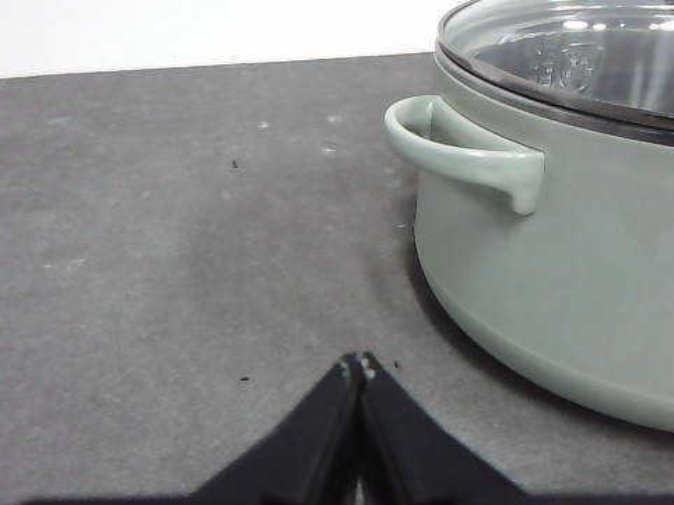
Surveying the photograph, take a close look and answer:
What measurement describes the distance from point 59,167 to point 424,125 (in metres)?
0.354

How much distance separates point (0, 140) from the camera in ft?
1.866

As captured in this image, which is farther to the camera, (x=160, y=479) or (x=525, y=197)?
(x=160, y=479)

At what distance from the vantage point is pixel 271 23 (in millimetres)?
734

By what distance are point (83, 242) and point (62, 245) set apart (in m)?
0.013

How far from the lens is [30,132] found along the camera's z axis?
0.584 m

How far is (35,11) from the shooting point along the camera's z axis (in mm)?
686

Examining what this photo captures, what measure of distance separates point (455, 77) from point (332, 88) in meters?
0.419

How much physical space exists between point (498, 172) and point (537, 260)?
4.0 centimetres

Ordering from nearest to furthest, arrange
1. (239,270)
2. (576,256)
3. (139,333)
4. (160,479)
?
(576,256) → (160,479) → (139,333) → (239,270)

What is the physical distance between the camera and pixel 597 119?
8.07 inches

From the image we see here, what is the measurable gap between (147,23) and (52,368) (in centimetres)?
50.9

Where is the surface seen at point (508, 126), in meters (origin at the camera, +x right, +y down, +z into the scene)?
(0.063, -0.046, 0.230)

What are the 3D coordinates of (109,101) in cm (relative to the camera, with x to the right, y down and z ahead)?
(-23.0, -15.3, 65.2)

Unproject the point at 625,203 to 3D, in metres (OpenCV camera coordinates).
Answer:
(0.095, -0.016, 0.207)

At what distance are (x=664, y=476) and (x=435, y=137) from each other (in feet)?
0.539

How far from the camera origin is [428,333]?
1.070ft

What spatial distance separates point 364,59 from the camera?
74.5 centimetres

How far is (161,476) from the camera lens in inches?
10.21

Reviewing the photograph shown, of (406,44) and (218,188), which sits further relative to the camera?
(406,44)

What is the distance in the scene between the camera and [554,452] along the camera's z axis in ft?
0.855

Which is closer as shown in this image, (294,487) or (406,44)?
(294,487)

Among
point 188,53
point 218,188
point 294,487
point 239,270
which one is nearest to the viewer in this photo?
point 294,487
